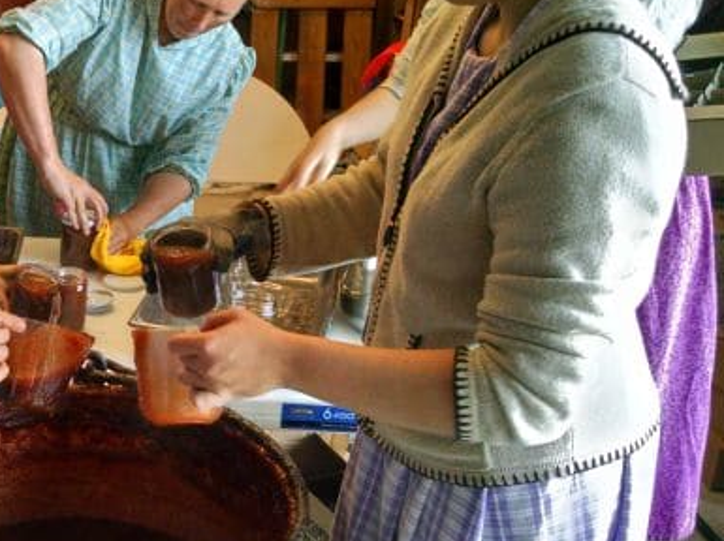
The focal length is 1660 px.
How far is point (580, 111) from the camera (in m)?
1.69
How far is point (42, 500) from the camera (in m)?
2.28
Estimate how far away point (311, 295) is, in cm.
271.3
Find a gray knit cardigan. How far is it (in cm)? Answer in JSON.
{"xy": [518, 235], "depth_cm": 171.0}
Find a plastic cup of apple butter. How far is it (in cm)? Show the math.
Location: (164, 380)
Edges: (141, 325), (183, 423)
Size in the image = √((183 − 141)² + (423 − 325)²) = 107 px
Physical size ≈ 12.7 cm
Depth = focal length × physical size ÷ size in the image = 1660 × 12.7 ÷ 107 = 197.0 cm
